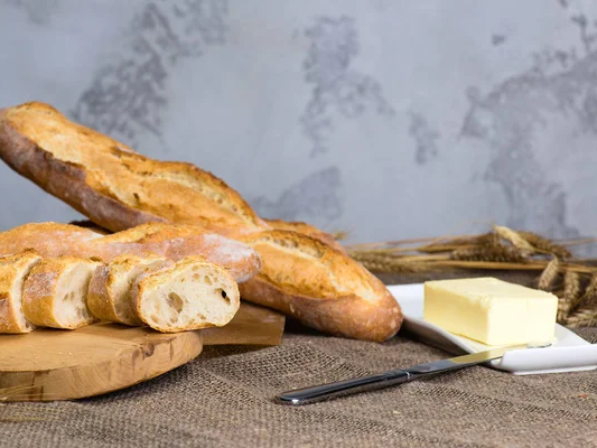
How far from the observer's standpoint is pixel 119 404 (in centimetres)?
169

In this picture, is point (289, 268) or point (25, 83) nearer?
point (289, 268)

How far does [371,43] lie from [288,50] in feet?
1.53

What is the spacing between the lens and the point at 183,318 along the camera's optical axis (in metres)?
1.87

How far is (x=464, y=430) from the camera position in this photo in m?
1.58

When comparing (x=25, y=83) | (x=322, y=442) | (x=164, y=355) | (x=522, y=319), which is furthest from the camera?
(x=25, y=83)

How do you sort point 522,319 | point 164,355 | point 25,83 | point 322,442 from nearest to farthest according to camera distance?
point 322,442 → point 164,355 → point 522,319 → point 25,83

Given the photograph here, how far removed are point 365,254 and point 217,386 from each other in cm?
140

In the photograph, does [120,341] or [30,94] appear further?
[30,94]

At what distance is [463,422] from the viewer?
5.36 ft

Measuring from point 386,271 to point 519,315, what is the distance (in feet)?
2.92

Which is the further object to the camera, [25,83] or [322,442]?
[25,83]

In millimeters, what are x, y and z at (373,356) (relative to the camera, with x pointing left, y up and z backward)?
(-194, -344, -2193)

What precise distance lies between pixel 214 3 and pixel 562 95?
6.73 feet

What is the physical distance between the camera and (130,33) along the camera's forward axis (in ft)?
14.4

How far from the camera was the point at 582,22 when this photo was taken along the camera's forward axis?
4767mm

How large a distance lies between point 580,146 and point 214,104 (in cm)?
214

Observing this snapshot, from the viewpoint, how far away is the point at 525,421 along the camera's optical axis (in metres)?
1.65

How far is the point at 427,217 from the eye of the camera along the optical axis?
16.2ft

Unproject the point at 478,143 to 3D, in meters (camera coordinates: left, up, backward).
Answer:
(-1.04, 0.46, -4.88)

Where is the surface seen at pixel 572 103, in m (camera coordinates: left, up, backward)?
(-1.59, 0.70, -4.90)

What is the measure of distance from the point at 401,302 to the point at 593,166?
104 inches

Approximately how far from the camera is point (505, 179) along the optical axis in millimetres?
4958
